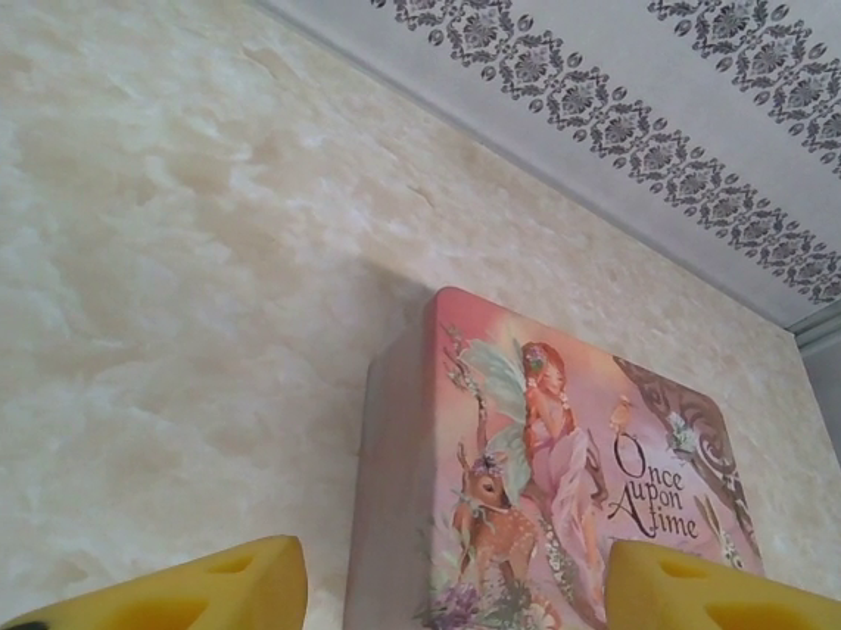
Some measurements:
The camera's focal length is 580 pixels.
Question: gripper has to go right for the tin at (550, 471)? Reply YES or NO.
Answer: YES

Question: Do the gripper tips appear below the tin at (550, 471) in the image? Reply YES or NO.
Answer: YES

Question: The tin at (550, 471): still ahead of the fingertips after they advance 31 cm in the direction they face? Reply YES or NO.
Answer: NO

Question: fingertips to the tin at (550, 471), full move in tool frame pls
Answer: right 4.8 cm, then down 10.9 cm, then forward 17.0 cm

